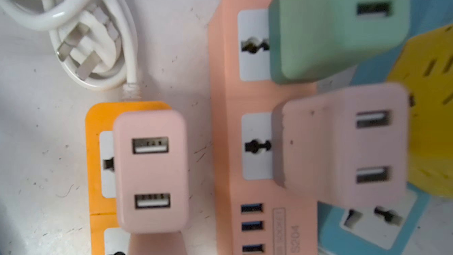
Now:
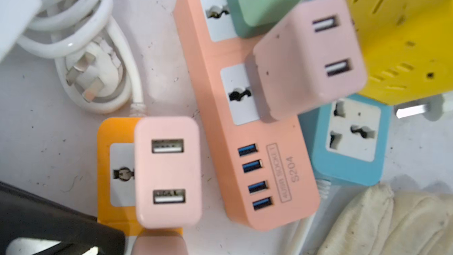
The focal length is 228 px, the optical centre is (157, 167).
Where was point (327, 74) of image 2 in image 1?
[356, 179]
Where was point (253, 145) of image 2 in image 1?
[259, 205]
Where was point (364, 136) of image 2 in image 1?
[388, 221]
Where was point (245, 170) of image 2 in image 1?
[244, 228]
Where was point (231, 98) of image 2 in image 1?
[247, 148]
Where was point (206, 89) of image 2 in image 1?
[223, 129]
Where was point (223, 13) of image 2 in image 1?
[261, 48]
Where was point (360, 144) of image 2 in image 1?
[381, 229]
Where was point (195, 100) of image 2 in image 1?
[210, 131]
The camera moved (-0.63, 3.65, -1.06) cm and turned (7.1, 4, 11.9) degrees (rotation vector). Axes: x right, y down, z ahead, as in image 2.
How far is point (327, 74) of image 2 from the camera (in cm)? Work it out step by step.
Match in image 1: (356, 179)
Lens distortion: small, but non-square pixels can throw off triangulation
Estimated depth ≈ 9.7 cm
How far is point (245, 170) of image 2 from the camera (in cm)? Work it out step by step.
Match in image 1: (244, 228)
Lens distortion: small
Without the rotation = (244, 228) rotated by (-7.1, -4, -11.9) degrees = (243, 239)
Parallax in y = 239 − 170 = 69 px
Pixels from centre = 239 − 167 = 72 px
Depth = (focal length × move down − pixels from centre × move ahead) ÷ parallax = (228 × 3.65 − 72 × (-1.06)) ÷ 69 = (832.2 − (-76.32)) ÷ 69 = 908.52 ÷ 69 = 13.2 cm
